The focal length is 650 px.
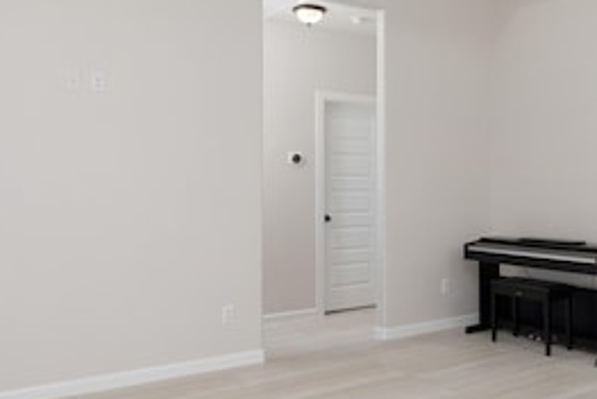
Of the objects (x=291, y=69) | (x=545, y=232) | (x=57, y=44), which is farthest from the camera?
(x=291, y=69)

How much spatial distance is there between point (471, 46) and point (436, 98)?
64 cm

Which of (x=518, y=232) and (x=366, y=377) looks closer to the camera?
(x=366, y=377)

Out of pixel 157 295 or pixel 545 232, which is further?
pixel 545 232

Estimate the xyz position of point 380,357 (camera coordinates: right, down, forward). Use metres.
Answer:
(0.62, 1.13, 4.73)

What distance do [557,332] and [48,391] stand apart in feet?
11.5

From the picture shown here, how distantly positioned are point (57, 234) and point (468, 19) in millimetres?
3717

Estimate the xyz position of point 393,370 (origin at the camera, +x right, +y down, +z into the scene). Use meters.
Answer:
(0.66, 1.14, 4.35)

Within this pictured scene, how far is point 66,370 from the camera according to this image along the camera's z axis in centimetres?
414

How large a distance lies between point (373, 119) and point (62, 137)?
3.89 m

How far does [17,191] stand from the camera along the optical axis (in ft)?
13.2

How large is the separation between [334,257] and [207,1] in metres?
3.27

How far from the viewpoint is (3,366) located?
399 centimetres

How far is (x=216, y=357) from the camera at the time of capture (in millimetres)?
4551

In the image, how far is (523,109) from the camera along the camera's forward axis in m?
5.44

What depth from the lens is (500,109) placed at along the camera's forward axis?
5688 millimetres

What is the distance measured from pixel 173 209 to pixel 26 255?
85 centimetres

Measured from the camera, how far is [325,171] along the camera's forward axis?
692 centimetres

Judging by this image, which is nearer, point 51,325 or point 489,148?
point 51,325

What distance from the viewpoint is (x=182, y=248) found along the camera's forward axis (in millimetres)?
4443

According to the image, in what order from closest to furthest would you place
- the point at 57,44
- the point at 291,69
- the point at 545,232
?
1. the point at 57,44
2. the point at 545,232
3. the point at 291,69

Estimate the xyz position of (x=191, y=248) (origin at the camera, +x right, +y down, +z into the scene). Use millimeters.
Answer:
(-650, 310, 4473)

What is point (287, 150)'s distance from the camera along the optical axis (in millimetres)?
6769
